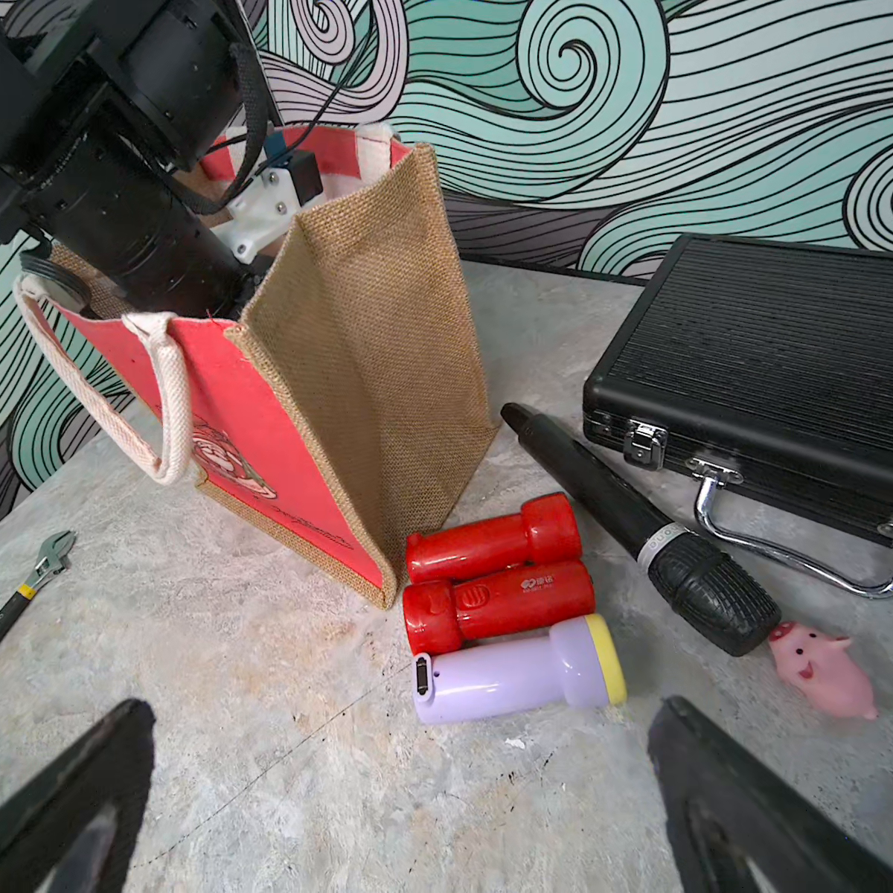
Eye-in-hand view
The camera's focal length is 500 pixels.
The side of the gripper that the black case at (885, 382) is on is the right.
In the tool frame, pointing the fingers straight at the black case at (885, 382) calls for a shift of 30.5 centimeters to the right and 2.1 centimeters down.
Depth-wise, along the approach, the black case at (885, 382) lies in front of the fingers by 23.3 centimeters.
